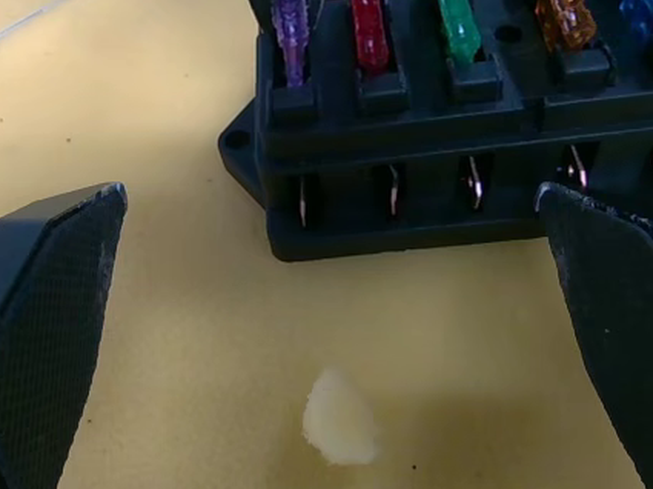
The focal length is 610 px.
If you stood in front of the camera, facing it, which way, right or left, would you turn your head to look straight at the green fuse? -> left
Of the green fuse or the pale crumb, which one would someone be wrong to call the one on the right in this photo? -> the pale crumb
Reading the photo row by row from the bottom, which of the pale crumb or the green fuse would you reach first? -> the pale crumb
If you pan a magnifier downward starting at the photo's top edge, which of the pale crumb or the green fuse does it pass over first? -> the green fuse
